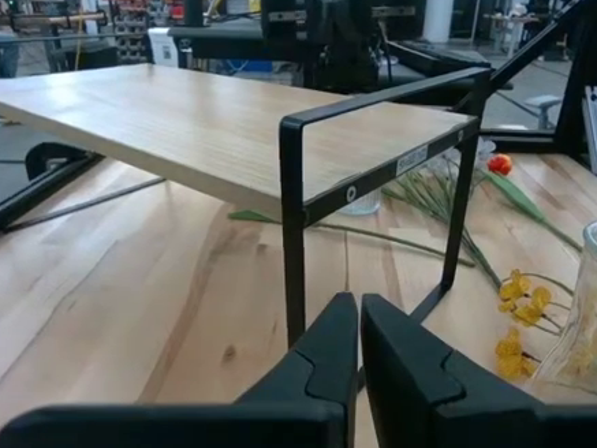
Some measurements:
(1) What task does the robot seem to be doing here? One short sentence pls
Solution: It seems to be arranging flowers, perhaps putting them into a glass vase.
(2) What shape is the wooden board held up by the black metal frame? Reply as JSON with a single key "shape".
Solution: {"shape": "rectangular"}
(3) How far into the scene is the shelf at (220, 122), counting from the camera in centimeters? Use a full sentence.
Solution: In camera coordinates, the shelf at (220, 122) has a depth of 29.9 centimeters.
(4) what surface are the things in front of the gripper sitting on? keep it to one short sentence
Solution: They are on a light wooden tabletop with visible grain.
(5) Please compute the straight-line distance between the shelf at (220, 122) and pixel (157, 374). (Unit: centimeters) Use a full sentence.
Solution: Measured point to point, the shelf at (220, 122) and pixel (157, 374) are 17.3 centimeters apart.
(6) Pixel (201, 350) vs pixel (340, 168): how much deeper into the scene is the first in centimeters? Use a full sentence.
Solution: Pixel (201, 350) is farther from the camera than pixel (340, 168) by 9.7 centimeters.
